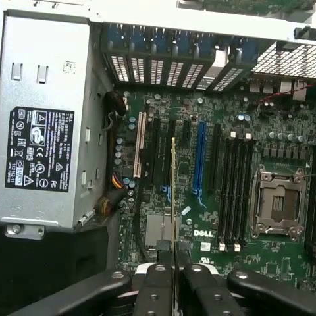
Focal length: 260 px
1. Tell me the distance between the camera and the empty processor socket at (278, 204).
35.7cm
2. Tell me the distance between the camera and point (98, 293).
8.8cm
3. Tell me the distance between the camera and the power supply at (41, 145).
20.4cm
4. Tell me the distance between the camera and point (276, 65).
29.5cm
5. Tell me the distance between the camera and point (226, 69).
26.8cm
